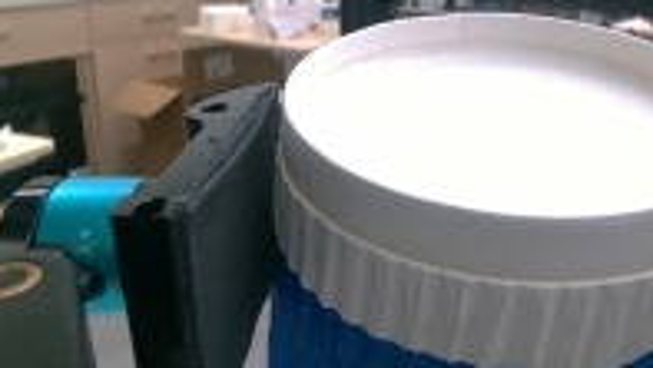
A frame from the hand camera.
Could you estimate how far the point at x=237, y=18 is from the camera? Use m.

2.344

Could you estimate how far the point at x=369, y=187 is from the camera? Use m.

0.073

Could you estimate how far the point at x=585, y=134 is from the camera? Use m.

0.087

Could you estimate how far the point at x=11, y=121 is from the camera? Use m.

2.547

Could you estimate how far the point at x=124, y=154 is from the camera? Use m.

2.863

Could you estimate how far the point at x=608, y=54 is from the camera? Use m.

0.112

